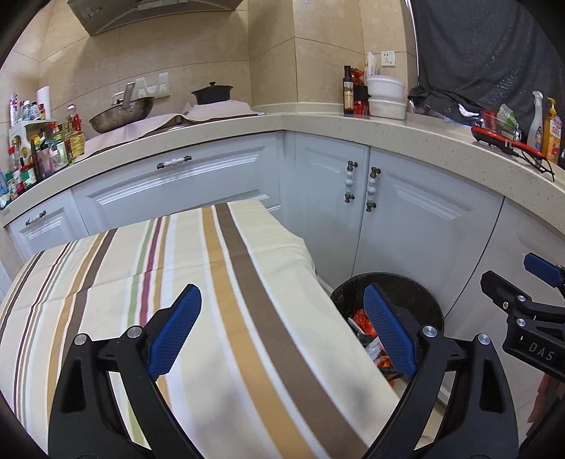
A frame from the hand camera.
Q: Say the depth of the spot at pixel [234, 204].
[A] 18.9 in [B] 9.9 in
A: [A]
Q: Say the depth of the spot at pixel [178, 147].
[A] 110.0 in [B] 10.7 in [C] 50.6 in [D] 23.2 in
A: [D]
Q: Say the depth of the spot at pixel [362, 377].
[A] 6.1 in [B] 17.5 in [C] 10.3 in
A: [A]
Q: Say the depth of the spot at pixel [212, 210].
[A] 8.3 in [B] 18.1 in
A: [B]
